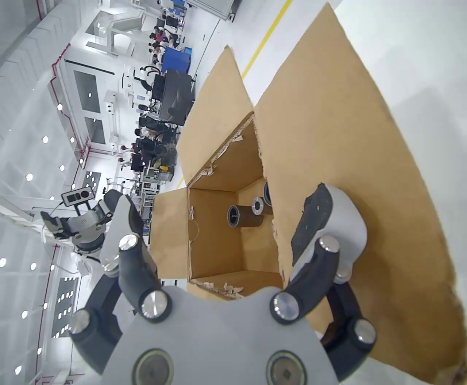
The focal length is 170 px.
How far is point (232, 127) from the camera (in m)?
0.26
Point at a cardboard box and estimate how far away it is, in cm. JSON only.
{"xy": [321, 122], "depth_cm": 12.5}
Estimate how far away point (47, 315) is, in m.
4.54
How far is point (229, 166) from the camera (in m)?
0.36
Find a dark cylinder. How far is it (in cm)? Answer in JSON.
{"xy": [239, 216], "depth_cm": 38.5}
